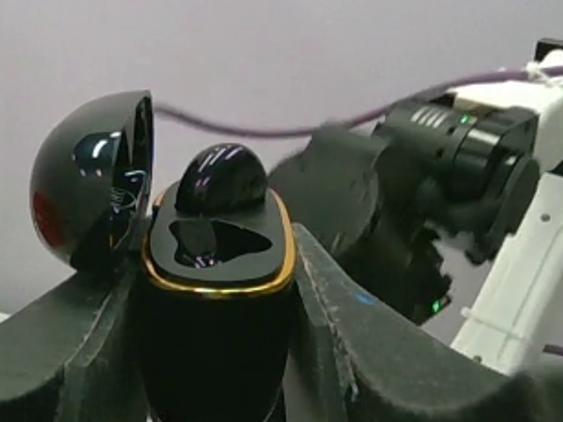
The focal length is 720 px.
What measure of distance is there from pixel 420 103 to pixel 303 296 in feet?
1.01

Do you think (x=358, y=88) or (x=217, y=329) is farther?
(x=358, y=88)

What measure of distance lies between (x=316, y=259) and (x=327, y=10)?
2.186 feet

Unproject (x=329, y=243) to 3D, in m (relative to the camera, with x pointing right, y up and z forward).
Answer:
(0.018, -0.012, 0.290)

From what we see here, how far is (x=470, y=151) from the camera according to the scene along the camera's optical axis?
0.35 m

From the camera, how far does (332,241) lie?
0.951ft

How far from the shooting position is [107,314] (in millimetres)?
95

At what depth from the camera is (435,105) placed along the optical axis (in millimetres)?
393

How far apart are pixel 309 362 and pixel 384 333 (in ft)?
0.04

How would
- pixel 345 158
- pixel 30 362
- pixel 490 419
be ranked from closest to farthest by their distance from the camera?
pixel 490 419 → pixel 30 362 → pixel 345 158

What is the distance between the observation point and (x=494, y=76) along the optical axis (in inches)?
17.90

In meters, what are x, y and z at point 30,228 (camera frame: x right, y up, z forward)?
(-0.313, -0.022, 0.878)

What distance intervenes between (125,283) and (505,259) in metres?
0.48

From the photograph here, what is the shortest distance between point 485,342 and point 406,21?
35.4cm

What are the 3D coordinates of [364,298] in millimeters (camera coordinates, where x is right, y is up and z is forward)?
(11, -12, 104)

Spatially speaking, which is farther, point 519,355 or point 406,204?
point 519,355

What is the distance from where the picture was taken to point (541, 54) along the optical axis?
0.55 m

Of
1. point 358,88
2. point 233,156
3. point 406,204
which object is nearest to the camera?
point 233,156

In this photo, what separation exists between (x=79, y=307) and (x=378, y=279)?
23.1cm

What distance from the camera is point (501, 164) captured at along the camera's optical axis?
0.35 meters

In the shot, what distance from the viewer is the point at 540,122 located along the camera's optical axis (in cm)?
40.5

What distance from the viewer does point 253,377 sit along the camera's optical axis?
11.9cm

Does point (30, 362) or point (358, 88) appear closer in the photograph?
point (30, 362)
